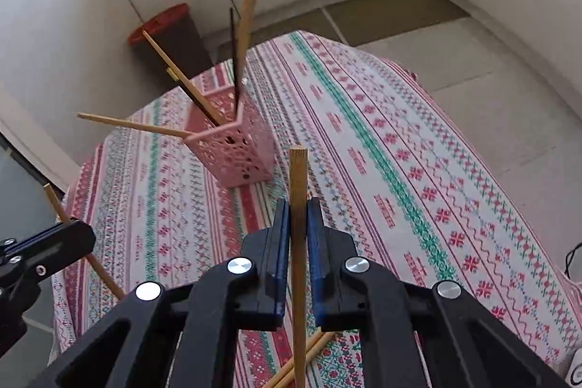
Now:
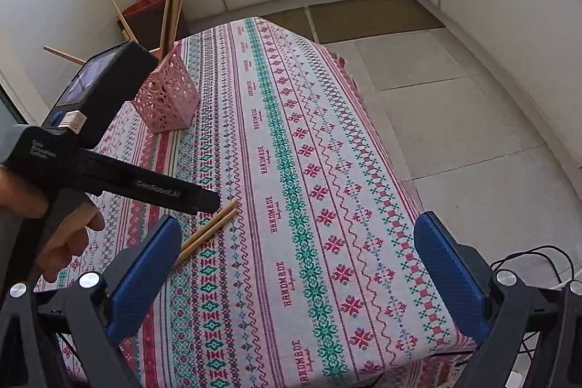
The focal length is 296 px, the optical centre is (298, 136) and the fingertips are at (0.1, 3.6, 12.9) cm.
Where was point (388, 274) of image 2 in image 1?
[520, 278]
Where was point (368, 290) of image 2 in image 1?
[508, 299]
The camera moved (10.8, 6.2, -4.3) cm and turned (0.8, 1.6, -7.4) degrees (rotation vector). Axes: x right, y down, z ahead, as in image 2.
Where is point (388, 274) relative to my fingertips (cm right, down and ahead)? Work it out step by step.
Same point in image 1: (520, 278)
Lens distortion: too large to triangulate
Estimated depth ~ 21.1 cm
Right of the camera ~ 7.3 cm
Down from the camera ~ 11.1 cm
Offset = (right, down, depth) - fingertips = (7.3, 11.1, 21.1) - (0.1, 3.6, 12.9) = (7.2, 7.5, 8.2) cm
Between the fingers? no
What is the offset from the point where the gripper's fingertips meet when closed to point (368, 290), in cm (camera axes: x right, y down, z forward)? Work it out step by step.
Same point in image 1: (508, 299)
Lens distortion: too large to triangulate
Estimated depth ~ 20.6 cm
Right of the camera ~ 5.5 cm
Down from the camera ~ 12.2 cm
Offset = (right, down, depth) - fingertips = (5.5, 12.2, 20.6) - (0.1, 3.6, 12.9) = (5.4, 8.6, 7.7) cm
Between the fingers? no
